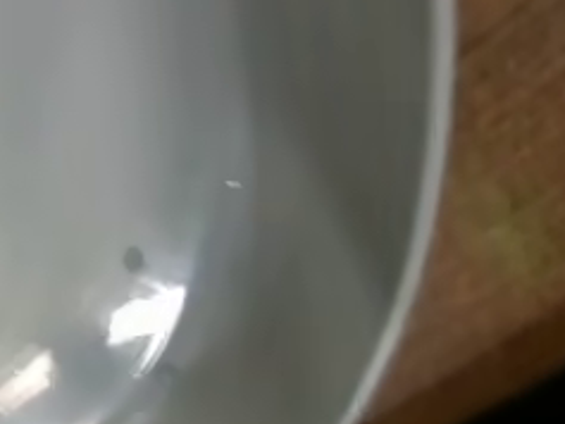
The actual distance between the surface at (108, 186) and the surface at (165, 60) is close to 1.8 cm.
The direct distance between the surface at (485, 13) and the surface at (482, 132) works out to 1.9 cm.
The surface at (165, 60) sits 8.9 cm from the camera.
Between the surface at (511, 387) and the surface at (108, 186), the nearer to the camera turns out to be the surface at (108, 186).
